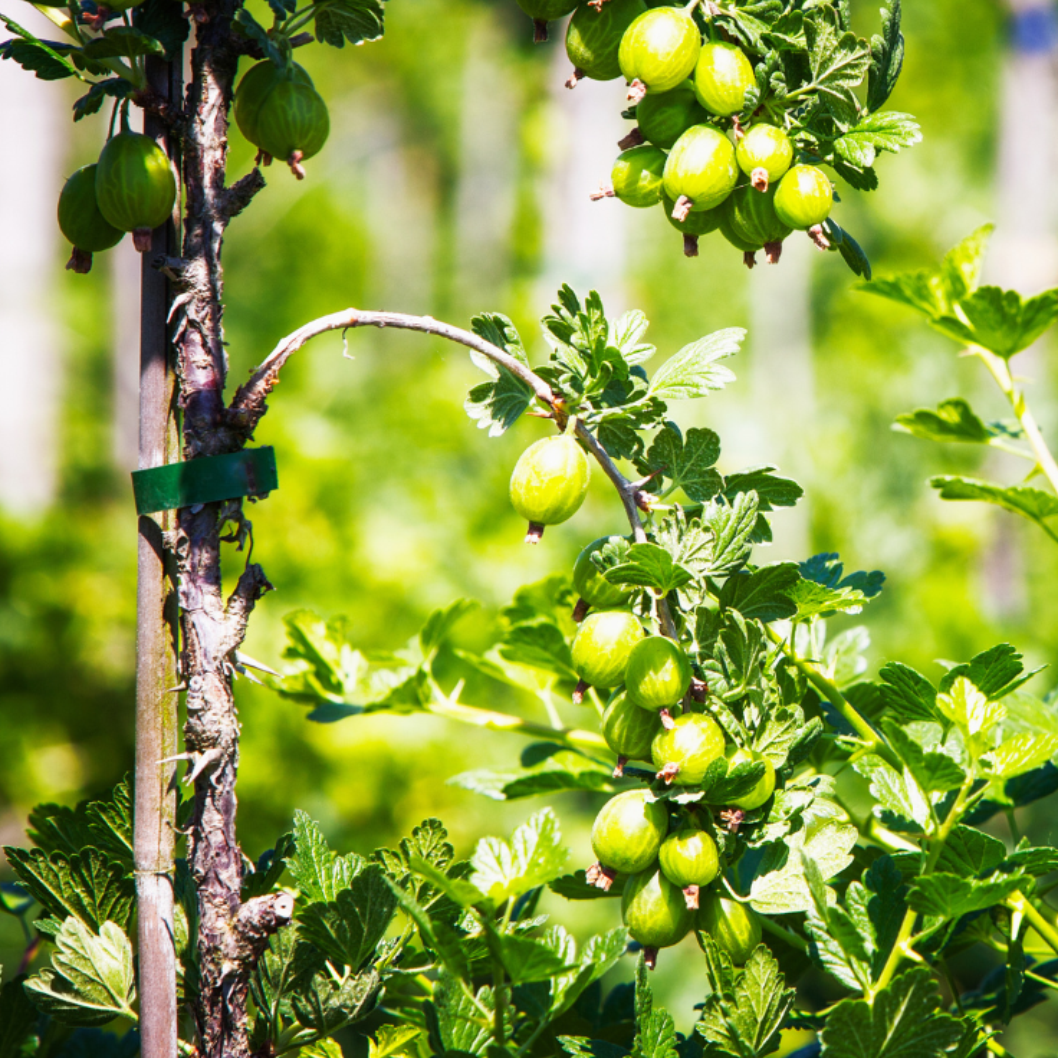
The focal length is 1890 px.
Tell me the width of the gooseberry cluster at (677, 772) in the real world.
1.4 in wide.
Would you say the green gooseberry at (549, 483) is wider than 1.4 in?
no
Which has the bigger maximum extent, the gooseberry cluster at (677, 772) or the green gooseberry at (549, 483)?
The gooseberry cluster, in real size.
